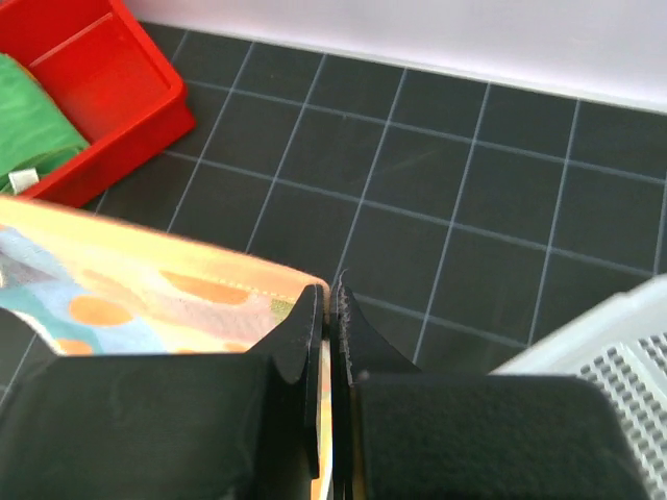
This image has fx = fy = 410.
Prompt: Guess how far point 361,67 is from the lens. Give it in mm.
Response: 527 millimetres

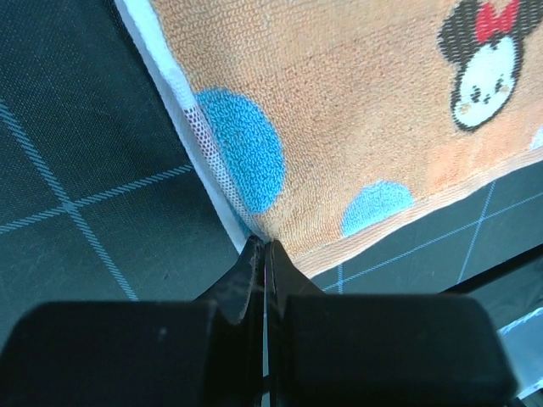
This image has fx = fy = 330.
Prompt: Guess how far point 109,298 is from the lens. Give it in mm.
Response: 144 millimetres

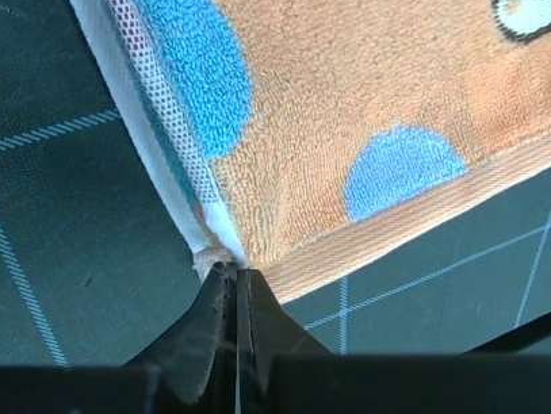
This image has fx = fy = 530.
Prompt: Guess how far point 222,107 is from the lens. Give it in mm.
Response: 142 millimetres

